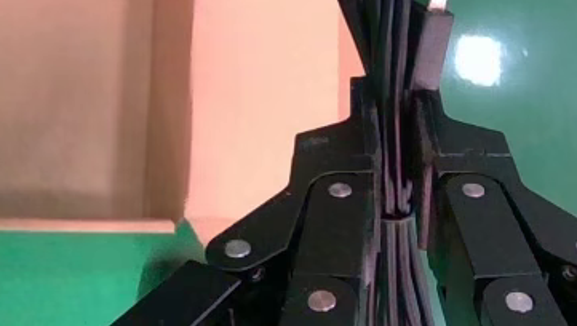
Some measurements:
pixel column 119, row 309 camera range (centimeters): 48.1
Euclidean pixel column 101, row 141–pixel column 8, row 112 (centimeters): 6.0
pixel column 8, row 112 range from camera (centimeters): 45.6
distance from camera to pixel column 101, row 141 (centimeters): 48.4
pixel column 119, row 309–pixel column 266, row 21 distance (centimeters): 21.9
